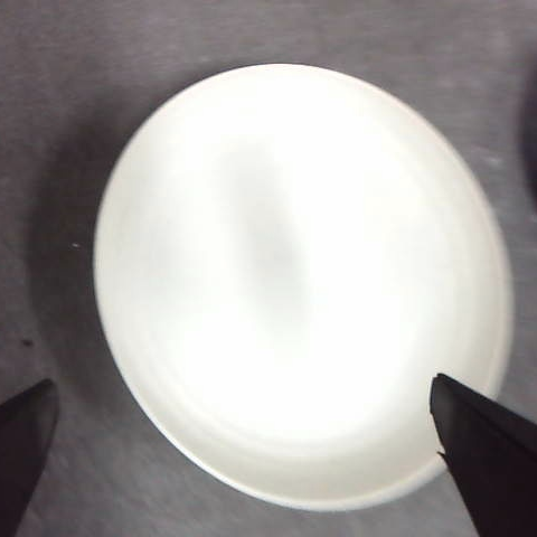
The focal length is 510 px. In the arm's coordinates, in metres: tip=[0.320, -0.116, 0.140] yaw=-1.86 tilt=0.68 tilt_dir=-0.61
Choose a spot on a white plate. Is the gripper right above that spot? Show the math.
White plate: at (301, 260)
Where the gripper would land: (191, 403)
Gap right in the picture: about 0.055 m
Gap up in the picture: about 0.070 m
Picture right, in the arm's axes = (cos(yaw), sin(yaw)) = (cos(-1.86), sin(-1.86)) = (-0.285, -0.958)
Picture up, in the arm's axes = (-sin(yaw), cos(yaw)) = (0.958, -0.285)
Move = gap right * picture right + gap up * picture up = 0.055 * (-0.285, -0.958) + 0.070 * (0.958, -0.285) = (0.051, -0.073) m
New position = tip + move = (0.320, -0.116) + (0.051, -0.073) = (0.371, -0.189) m
Length of the move = sqrt(0.051^2 + (-0.073)^2) = 0.089 m
Lined up (within 0.02 m)? 0.089 >= 0.02, so no
